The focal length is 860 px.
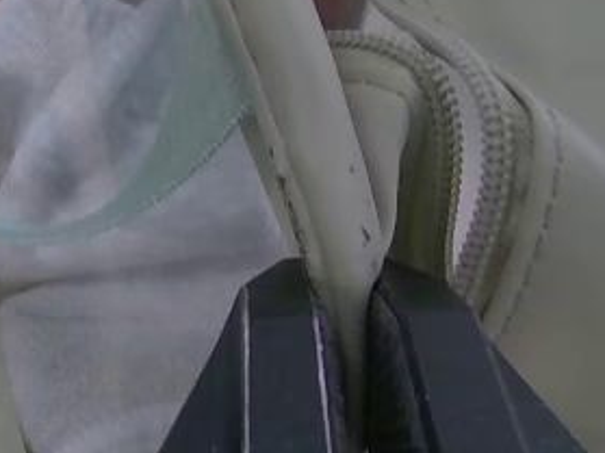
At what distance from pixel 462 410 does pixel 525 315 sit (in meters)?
0.04

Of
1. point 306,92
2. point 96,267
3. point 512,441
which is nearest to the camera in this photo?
point 512,441

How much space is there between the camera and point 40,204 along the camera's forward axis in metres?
0.21

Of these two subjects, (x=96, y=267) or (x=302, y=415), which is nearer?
(x=302, y=415)

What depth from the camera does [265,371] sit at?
0.07 meters

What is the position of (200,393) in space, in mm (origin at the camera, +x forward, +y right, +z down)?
(72, -9, 14)

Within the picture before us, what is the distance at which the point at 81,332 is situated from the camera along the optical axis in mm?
198

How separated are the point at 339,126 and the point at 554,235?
0.098 feet

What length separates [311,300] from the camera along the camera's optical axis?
80 millimetres

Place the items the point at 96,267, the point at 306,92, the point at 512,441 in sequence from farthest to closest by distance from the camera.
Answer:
the point at 96,267
the point at 306,92
the point at 512,441

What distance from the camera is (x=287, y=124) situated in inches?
3.55

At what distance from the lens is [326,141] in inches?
3.53

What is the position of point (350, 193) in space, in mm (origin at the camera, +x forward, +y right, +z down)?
(88, 5, -3)

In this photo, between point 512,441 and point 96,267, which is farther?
point 96,267

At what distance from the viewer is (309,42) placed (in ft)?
0.31

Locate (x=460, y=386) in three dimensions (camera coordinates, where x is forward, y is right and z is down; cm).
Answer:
(7.0, 1.3, 1.3)

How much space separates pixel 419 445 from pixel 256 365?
1.5 cm

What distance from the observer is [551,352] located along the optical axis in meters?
0.11

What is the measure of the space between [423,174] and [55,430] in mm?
127

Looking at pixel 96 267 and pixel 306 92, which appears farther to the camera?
pixel 96 267

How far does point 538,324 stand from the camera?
10.6 cm

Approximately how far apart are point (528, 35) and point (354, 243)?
5.4cm

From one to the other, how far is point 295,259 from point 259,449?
0.03 m
